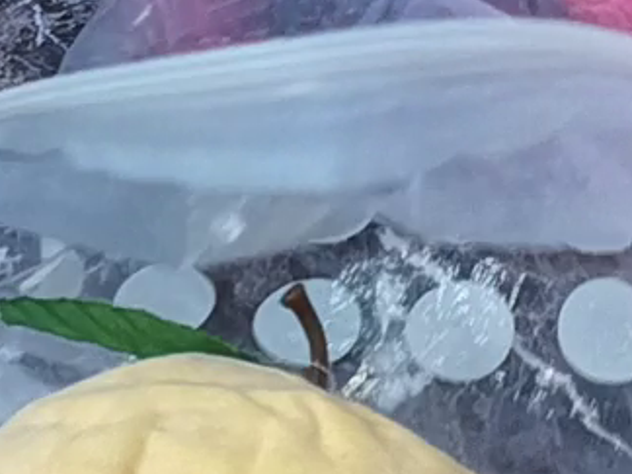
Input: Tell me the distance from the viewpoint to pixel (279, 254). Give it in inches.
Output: Pixel (279, 254) sits about 8.1 inches away.
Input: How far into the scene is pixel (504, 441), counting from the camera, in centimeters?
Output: Roughly 16.3 centimeters from the viewpoint.
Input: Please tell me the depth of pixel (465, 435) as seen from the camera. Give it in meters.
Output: It's roughly 0.165 meters from the lens.
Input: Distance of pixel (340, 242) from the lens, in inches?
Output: Maybe 8.1 inches.
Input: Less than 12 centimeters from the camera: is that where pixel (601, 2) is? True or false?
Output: false
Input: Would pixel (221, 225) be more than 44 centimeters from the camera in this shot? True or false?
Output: false
